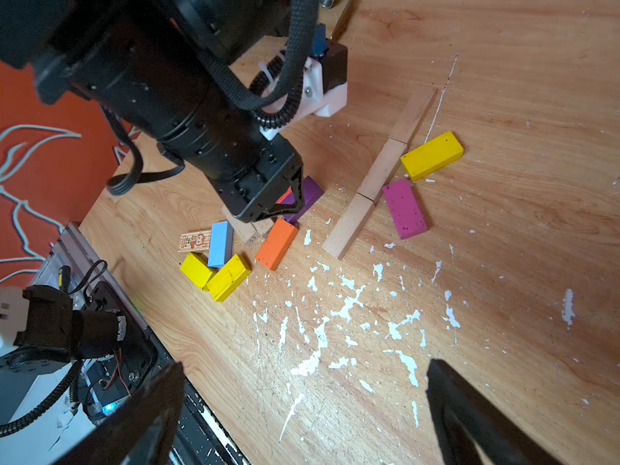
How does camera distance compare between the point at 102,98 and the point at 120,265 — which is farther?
the point at 120,265

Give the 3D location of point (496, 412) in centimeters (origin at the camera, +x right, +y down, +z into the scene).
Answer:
(4.9, 4.4, 7.0)

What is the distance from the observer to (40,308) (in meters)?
0.303

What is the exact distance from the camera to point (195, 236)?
0.391 m

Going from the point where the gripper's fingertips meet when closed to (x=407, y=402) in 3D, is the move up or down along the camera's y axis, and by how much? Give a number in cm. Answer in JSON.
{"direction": "down", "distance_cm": 10.1}

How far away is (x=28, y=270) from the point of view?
1.751 ft

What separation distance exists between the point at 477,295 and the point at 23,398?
0.712 meters

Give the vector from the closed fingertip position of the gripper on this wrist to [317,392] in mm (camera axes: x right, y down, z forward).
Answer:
(9, 111, 185)

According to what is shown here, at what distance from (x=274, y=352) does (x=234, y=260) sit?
12.1cm

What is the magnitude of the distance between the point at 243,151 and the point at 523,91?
31.6cm

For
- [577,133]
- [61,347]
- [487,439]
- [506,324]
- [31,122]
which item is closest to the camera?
[487,439]

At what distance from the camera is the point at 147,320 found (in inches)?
15.68

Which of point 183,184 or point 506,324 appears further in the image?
point 183,184

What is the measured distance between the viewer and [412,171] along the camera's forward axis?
0.983 feet

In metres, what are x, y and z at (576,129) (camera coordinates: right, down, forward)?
(0.266, -0.096, 0.261)

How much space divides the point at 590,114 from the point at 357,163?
0.234 metres

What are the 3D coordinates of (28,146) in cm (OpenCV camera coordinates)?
(-51.1, -14.5, 45.9)

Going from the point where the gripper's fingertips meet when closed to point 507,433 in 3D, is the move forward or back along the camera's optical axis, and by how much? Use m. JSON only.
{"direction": "back", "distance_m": 0.032}

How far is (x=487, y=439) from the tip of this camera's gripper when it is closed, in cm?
5.4

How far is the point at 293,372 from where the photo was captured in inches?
11.68

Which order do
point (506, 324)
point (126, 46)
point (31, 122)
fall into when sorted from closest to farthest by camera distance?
point (126, 46)
point (506, 324)
point (31, 122)

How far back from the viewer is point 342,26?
420 mm

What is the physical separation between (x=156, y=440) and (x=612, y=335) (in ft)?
1.044

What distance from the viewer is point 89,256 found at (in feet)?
1.625

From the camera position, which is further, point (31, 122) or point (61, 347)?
point (31, 122)

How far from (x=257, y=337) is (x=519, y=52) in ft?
1.461

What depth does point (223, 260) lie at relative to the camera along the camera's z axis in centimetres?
35.9
